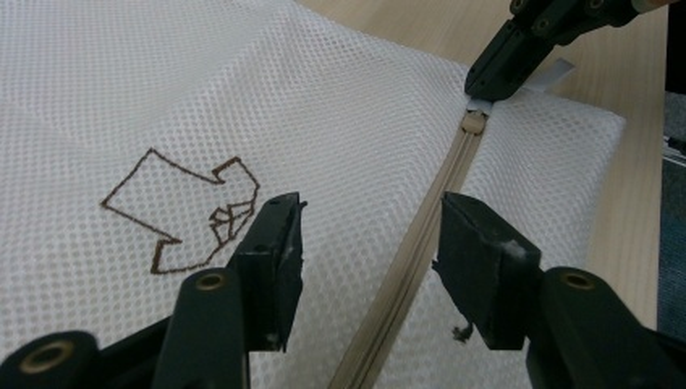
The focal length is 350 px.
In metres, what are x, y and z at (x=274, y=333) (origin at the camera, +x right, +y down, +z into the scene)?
(-0.014, 0.029, 0.073)

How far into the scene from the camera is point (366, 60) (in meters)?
0.218

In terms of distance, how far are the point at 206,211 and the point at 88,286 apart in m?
0.053

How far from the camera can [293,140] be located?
185mm

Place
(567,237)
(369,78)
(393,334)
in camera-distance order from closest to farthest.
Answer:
(393,334) < (567,237) < (369,78)

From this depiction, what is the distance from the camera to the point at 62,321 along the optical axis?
130 mm

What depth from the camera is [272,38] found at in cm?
21.9

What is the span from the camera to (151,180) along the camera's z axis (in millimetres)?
165

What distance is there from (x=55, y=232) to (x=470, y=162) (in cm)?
19.4

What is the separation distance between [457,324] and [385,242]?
1.77 inches

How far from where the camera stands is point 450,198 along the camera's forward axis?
0.309 feet

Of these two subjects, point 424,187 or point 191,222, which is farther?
point 424,187

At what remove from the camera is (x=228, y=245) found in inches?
5.96

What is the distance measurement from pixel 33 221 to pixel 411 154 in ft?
0.573

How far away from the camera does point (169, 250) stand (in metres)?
0.148

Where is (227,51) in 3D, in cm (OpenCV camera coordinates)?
(-7.0, -8.7, 21.2)

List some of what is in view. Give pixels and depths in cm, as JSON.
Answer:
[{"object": "bag", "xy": [340, 104], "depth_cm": 20.0}]

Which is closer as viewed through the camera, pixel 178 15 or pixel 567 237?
pixel 567 237
